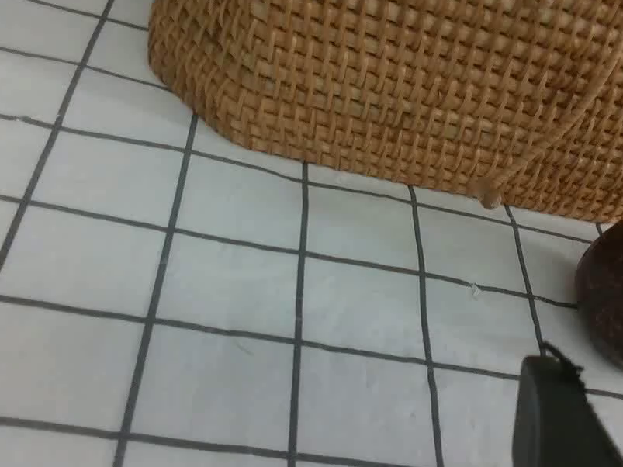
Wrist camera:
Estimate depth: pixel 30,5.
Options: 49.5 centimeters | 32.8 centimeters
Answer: 32.8 centimeters
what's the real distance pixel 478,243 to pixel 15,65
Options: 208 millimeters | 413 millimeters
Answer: 208 millimeters
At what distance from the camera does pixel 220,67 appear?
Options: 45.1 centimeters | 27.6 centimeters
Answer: 27.6 centimeters
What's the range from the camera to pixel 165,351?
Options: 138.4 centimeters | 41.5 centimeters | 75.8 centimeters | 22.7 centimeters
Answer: 22.7 centimeters
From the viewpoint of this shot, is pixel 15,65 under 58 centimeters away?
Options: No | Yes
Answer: Yes
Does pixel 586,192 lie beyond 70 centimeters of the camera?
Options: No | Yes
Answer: No
